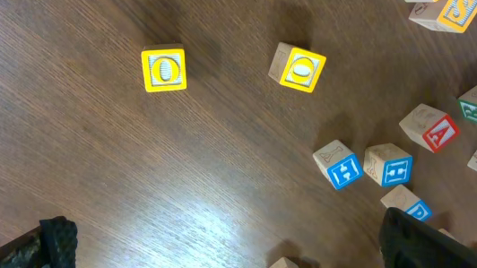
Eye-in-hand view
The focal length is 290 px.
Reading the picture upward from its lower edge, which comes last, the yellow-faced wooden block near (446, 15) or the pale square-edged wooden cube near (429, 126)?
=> the yellow-faced wooden block
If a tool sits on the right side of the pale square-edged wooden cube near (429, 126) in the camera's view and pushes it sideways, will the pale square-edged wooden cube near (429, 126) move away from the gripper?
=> no
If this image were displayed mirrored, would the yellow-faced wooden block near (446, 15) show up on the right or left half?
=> left
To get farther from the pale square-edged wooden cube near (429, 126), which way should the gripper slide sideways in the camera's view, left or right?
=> left
